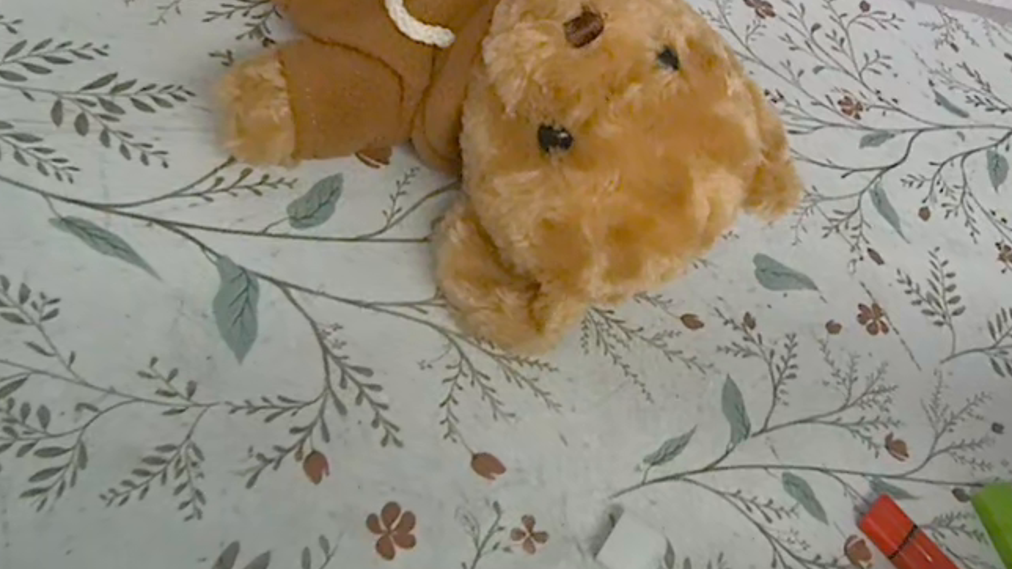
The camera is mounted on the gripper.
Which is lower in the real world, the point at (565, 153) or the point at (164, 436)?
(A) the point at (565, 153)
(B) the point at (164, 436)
(B) the point at (164, 436)
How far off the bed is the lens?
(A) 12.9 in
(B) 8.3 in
(A) 12.9 in
